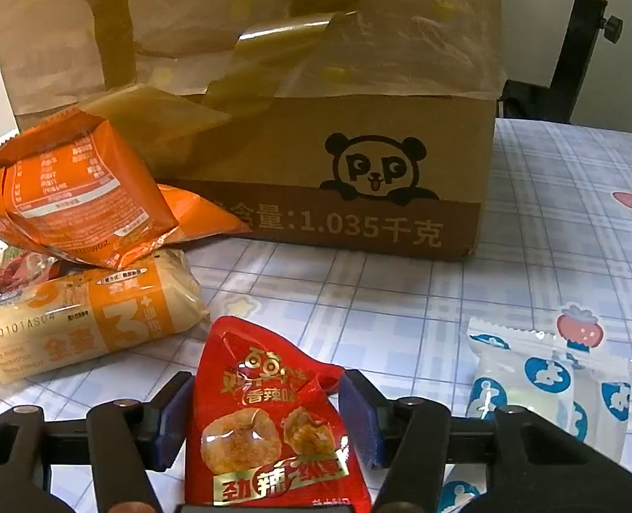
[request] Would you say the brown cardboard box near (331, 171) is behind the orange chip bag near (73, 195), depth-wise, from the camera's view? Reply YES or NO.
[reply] YES
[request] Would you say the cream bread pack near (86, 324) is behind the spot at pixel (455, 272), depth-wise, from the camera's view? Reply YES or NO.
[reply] NO
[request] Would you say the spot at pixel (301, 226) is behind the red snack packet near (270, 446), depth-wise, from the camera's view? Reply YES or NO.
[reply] YES
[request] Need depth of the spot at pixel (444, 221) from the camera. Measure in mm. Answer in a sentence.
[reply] Relative to the camera, the spot at pixel (444, 221) sits at a depth of 217 millimeters.
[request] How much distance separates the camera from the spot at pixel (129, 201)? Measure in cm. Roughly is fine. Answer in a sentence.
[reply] The estimated depth of the spot at pixel (129, 201) from the camera is 17 centimeters.
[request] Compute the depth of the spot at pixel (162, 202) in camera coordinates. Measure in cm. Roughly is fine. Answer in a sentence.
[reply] From the lens, the spot at pixel (162, 202) is about 19 centimeters away.
